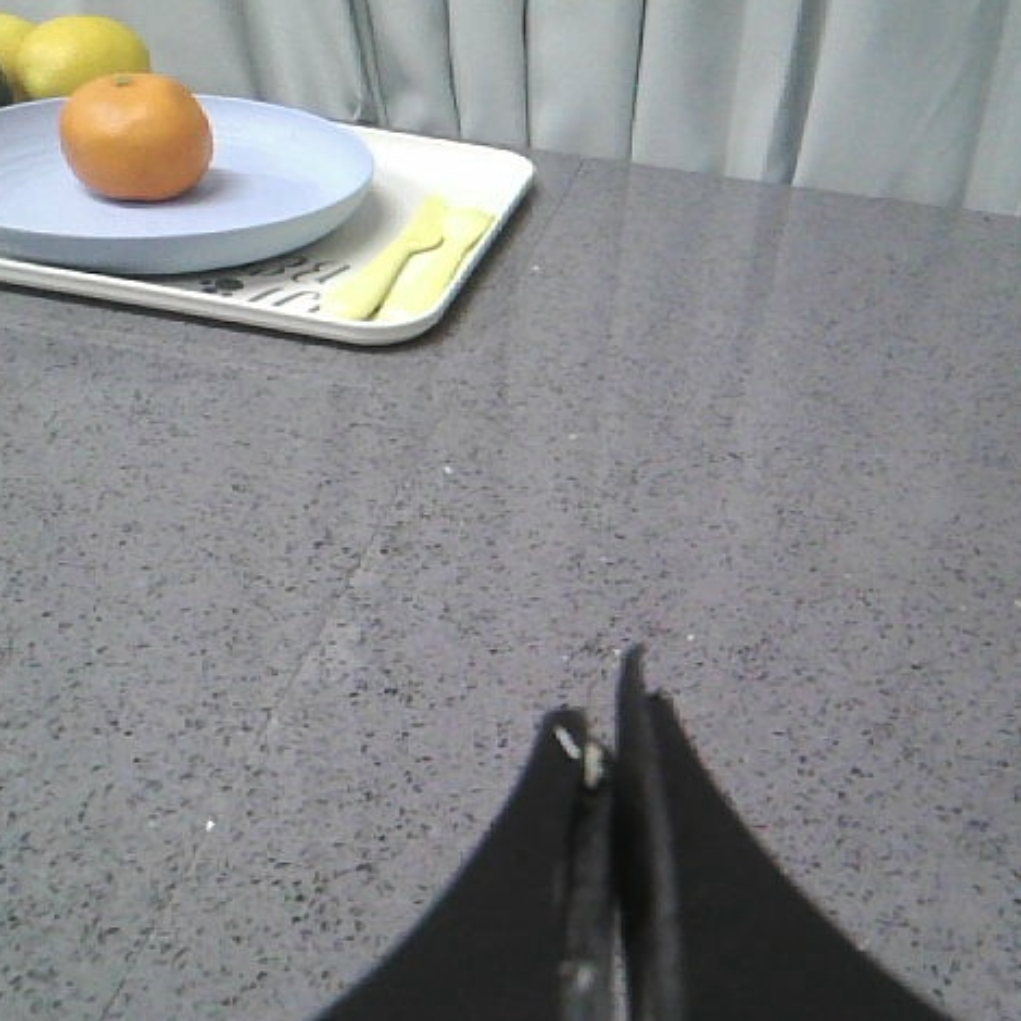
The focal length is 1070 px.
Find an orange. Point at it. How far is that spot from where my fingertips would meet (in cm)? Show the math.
Where the fingertips would meet: pixel (617, 787), depth ≈ 11.7 cm
Orange: pixel (135, 129), depth ≈ 53.6 cm
Forward = object depth − fingertip depth = 53.6 − 11.7 = 41.9 cm
Right of the fingertips ≈ -22.9 cm
Down from the fingertips ≈ -21.3 cm
Straight-line distance = √(forward² + right² + down²) = √(41.9² + (-22.9)² + (-21.3)²) = 52.3 cm
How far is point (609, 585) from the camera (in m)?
0.363
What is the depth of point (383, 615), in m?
0.339
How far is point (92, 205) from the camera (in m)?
0.578
